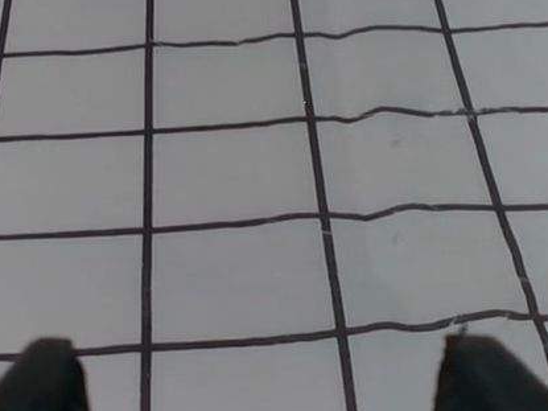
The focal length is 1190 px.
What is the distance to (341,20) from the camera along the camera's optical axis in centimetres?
37.3

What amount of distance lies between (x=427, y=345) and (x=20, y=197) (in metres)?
0.115

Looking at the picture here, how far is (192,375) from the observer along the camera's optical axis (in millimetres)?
280

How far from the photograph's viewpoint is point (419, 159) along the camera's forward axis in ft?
1.080

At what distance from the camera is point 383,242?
0.308 m

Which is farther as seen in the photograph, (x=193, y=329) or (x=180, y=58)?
(x=180, y=58)

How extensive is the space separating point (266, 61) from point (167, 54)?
30mm

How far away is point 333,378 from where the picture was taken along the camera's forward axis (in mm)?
279

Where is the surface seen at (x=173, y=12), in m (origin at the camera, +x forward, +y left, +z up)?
(0.376, 0.032, 0.061)

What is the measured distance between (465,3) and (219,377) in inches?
6.38

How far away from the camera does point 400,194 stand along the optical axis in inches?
12.58

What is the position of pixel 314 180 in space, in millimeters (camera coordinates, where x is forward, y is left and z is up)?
(323, -11, 7)

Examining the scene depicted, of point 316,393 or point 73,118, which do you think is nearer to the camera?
point 316,393

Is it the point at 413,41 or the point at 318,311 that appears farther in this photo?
the point at 413,41

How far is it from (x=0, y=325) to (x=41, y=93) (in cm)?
8.6

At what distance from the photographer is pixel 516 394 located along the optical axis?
0.105 meters

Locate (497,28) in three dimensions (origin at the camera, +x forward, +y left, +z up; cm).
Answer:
(36.9, -6.9, 5.5)

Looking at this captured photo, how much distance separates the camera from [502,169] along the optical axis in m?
0.327

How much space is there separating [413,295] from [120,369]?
74mm

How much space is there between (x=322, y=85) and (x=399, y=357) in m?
0.100

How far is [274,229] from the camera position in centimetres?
31.1
